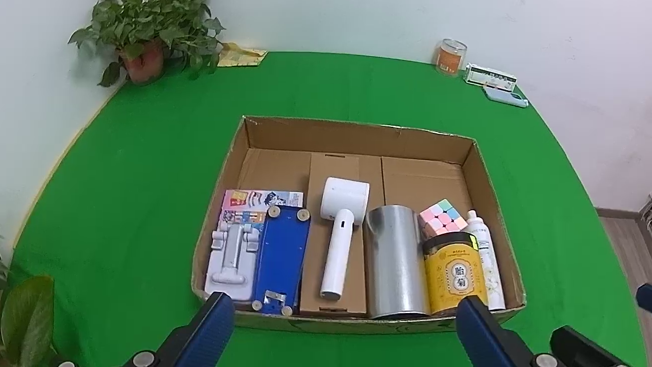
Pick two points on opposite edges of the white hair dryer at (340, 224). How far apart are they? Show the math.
Physical span ≈ 14.6 cm
Endpoints: (327, 299), (348, 179)
Span in pixels = √((348 − 327)² + (299 − 179)²) = 122 px
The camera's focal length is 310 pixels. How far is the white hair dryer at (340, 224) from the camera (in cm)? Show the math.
Distance from the camera = focal length × physical span / span in pixels = 310 × 14.6 / 122 = 37.1 cm
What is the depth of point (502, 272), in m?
0.410
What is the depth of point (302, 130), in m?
0.536
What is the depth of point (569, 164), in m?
0.666
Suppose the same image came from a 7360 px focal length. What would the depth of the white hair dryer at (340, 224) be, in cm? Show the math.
Distance from the camera = focal length × physical span / span in pixels = 7360 × 14.6 / 122 = 880.8 cm
